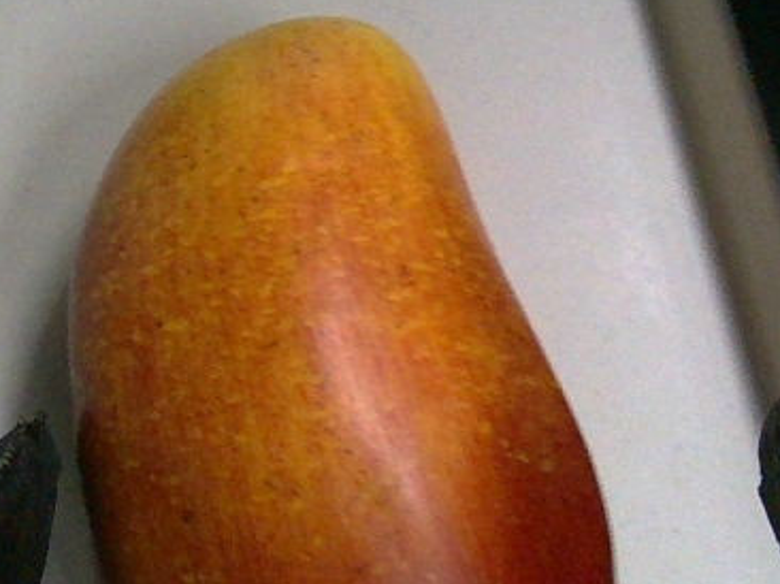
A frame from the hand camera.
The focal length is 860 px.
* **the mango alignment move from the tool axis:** left by 0.009 m, up by 0.012 m
